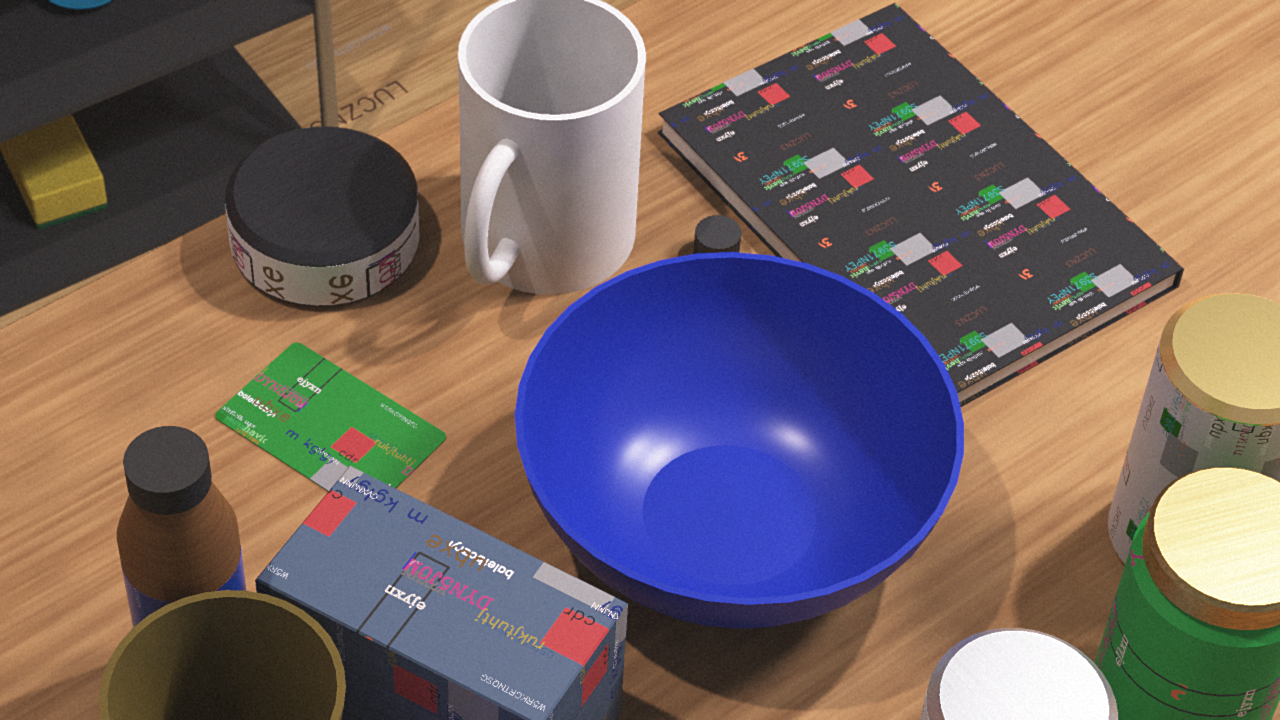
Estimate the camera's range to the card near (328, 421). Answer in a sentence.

The camera is 44.2 inches from the card near (328, 421).

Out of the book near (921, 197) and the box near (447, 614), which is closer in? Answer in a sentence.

The box is closer.

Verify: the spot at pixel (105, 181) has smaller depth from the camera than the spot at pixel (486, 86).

Nope.

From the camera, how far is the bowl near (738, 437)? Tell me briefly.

About 44.2 inches.

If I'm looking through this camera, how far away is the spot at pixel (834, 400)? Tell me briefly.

Depth: 43.9 inches.

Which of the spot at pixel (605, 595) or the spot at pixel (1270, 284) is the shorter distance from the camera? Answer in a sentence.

I'd say the spot at pixel (605, 595).

